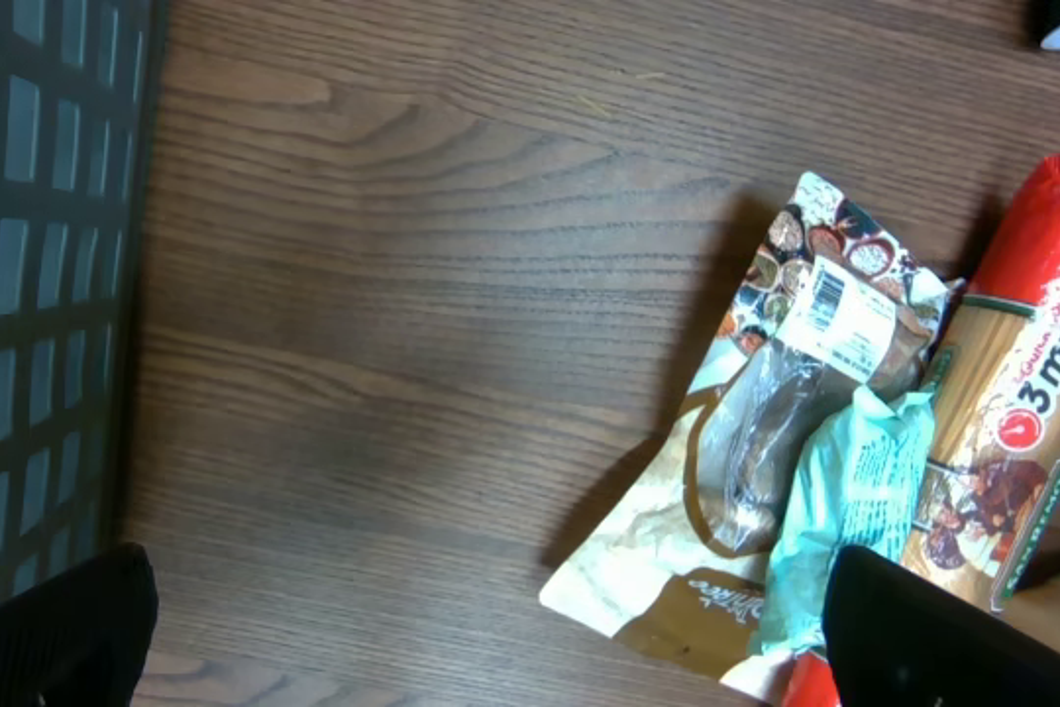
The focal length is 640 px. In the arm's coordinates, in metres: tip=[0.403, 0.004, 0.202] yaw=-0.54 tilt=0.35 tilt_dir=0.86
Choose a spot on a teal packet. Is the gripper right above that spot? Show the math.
Teal packet: at (864, 452)
Spot straight below the gripper: (453, 377)
Gap right in the picture ≈ 0.169 m
Gap up in the picture ≈ -0.023 m
Picture right, in the arm's axes = (cos(yaw), sin(yaw)) = (cos(-0.54), sin(-0.54)) = (0.858, -0.514)
Picture up, in the arm's axes = (-sin(yaw), cos(yaw)) = (0.514, 0.858)
Move = gap right * picture right + gap up * picture up = 0.169 * (0.858, -0.514) + (-0.023) * (0.514, 0.858) = (0.133, -0.107) m
Goal = tip + move = (0.403, 0.004) + (0.133, -0.107) = (0.536, -0.103) m
Distance to move = sqrt(0.133^2 + (-0.107)^2) = 0.171 m
Lined up (within 0.02 m)? 0.171 >= 0.02, so no
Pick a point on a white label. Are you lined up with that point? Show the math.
White label: at (839, 323)
Spot straight below the gripper: (453, 377)
Gap right in the picture ≈ 0.161 m
Gap up in the picture ≈ 0.030 m
Picture right, in the arm's axes = (cos(yaw), sin(yaw)) = (cos(-0.54), sin(-0.54)) = (0.858, -0.514)
Picture up, in the arm's axes = (-sin(yaw), cos(yaw)) = (0.514, 0.858)
Move = gap right * picture right + gap up * picture up = 0.161 * (0.858, -0.514) + 0.030 * (0.514, 0.858) = (0.154, -0.057) m
Goal = tip + move = (0.403, 0.004) + (0.154, -0.057) = (0.557, -0.053) m
Distance to move = sqrt(0.154^2 + (-0.057)^2) = 0.164 m
Lined up (within 0.02 m)? 0.164 >= 0.02, so no
